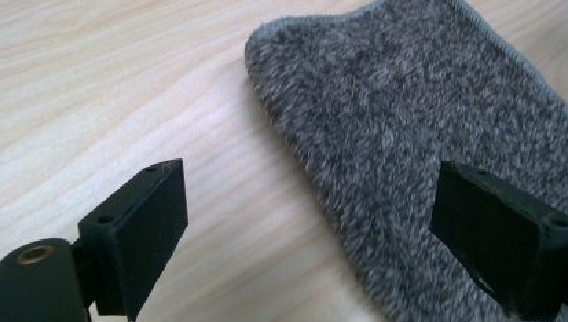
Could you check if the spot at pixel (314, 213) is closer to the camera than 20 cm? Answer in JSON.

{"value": true}

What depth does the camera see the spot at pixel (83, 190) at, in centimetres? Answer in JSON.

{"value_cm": 12.3}

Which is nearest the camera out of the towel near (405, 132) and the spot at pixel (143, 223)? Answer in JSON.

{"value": "spot at pixel (143, 223)"}

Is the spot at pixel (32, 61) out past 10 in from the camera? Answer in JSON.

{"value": false}

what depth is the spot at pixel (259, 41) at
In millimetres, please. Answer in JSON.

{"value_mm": 130}

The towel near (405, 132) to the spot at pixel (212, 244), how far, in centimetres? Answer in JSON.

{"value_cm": 9.9}

